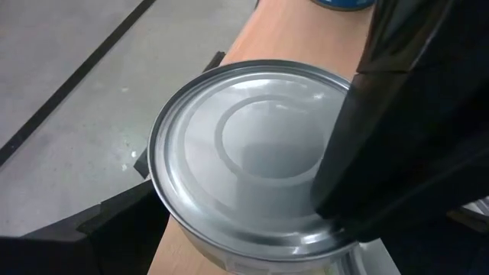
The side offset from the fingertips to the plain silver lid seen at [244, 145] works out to 1.1 cm left.
